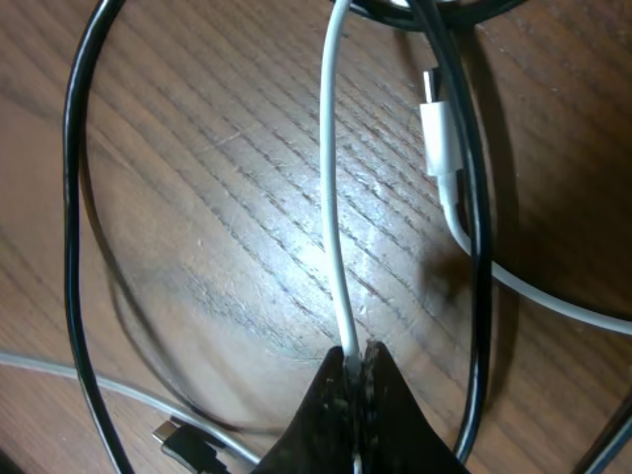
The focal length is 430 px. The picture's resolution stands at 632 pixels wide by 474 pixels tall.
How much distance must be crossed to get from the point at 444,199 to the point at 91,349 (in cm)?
15.7

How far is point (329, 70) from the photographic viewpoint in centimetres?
10.2

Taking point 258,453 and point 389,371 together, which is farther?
point 258,453

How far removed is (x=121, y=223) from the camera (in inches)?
6.01

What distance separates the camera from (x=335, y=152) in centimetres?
10.7

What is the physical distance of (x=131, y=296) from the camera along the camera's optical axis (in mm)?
162

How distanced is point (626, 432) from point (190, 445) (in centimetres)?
14.7

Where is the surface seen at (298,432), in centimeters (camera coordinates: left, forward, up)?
(0.2, 6.3, -2.9)

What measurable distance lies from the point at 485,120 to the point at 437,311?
0.169ft

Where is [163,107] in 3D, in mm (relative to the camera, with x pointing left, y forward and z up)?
(45, 131, 39)

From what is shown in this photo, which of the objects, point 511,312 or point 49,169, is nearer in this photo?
point 511,312

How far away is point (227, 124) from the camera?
124 mm

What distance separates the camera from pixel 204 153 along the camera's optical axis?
0.427 ft

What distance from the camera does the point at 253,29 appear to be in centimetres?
11.3

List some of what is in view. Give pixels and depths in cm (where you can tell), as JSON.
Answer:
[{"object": "white cable", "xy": [333, 198]}, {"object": "white plug", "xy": [440, 138], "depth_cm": 9.5}, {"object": "black strand", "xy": [475, 225]}]

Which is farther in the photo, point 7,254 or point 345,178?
point 7,254

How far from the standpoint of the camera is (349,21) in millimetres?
102

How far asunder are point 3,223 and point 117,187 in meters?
0.067
